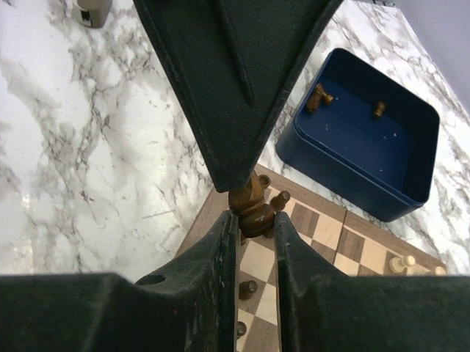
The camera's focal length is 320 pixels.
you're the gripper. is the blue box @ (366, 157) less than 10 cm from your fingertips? Nope.
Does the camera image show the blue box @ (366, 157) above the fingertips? Yep.
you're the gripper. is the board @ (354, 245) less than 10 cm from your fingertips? Nope.
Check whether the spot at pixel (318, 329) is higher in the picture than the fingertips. Nope.
